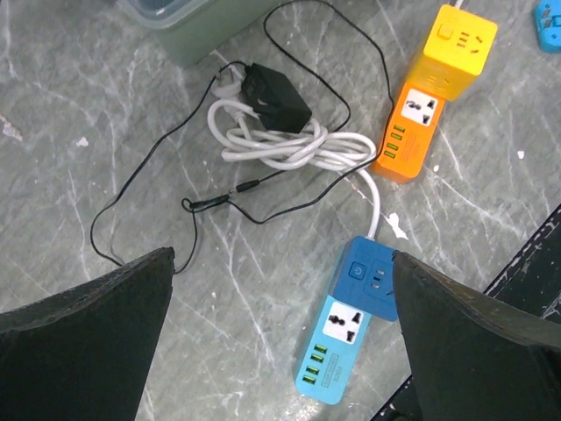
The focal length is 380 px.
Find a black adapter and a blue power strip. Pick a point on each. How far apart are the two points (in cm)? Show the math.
Black adapter: at (271, 94), depth ≈ 37.2 cm
Blue power strip: at (330, 355), depth ≈ 37.4 cm
Offset in the image plane ≈ 26.4 cm
Depth offset = 37.4 - 37.2 = 0.2 cm
Distance = √(offset in the image plane² + depth offset²) = √(26.4² + 0.2²) = 26.4 cm
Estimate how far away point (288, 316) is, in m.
0.406
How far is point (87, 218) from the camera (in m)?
0.406
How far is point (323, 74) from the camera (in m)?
0.444
